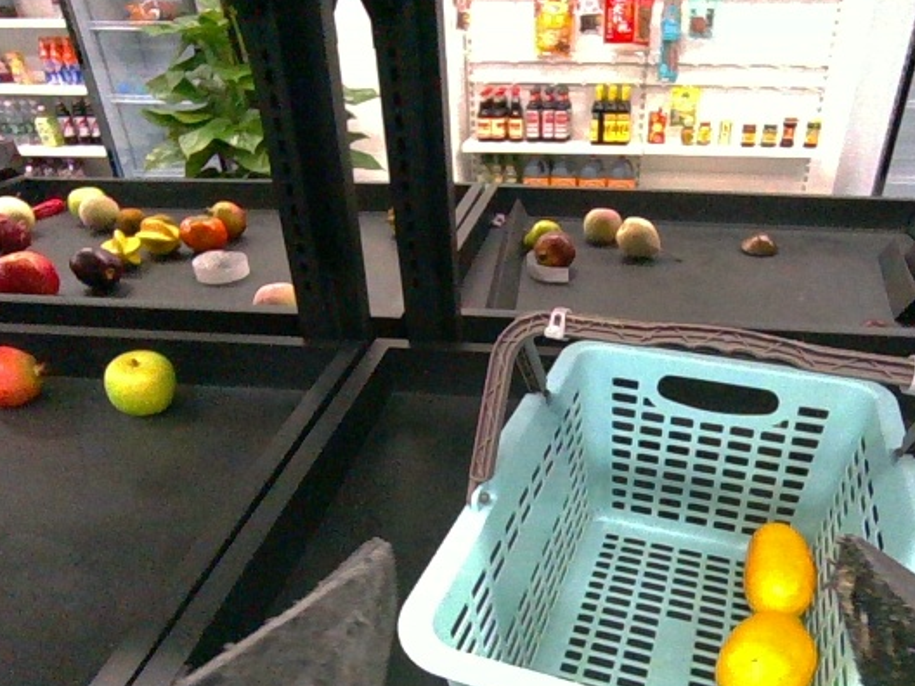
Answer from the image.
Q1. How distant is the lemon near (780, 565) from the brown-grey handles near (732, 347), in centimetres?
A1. roughly 26.0 cm

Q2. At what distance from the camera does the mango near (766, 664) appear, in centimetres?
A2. roughly 50.8 cm

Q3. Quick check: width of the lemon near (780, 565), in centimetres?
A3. roughly 5.7 cm

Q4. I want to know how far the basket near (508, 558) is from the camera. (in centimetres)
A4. roughly 48.5 cm

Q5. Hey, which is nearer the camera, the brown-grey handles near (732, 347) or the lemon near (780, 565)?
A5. the brown-grey handles

